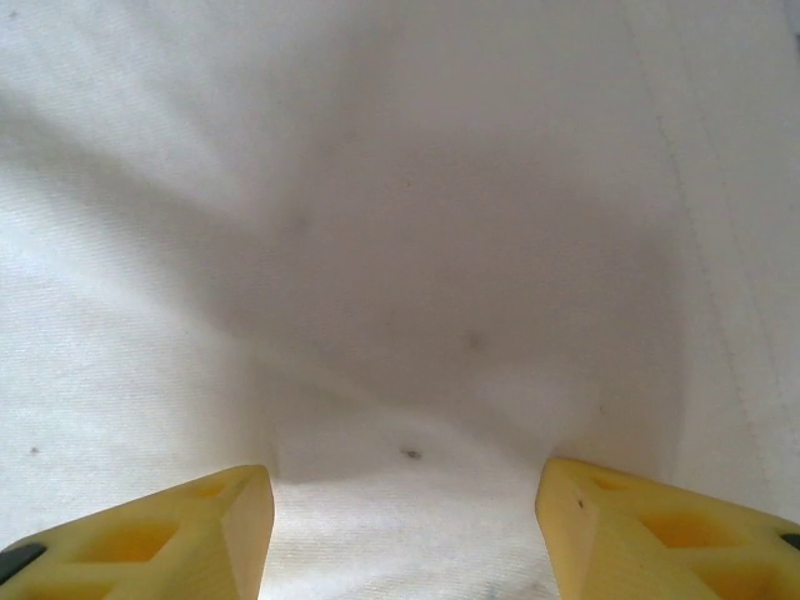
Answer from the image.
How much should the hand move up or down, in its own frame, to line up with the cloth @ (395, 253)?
42 millimeters up
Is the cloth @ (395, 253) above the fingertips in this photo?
Yes
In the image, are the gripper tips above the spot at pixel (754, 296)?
No
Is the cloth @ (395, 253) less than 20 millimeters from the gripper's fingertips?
No
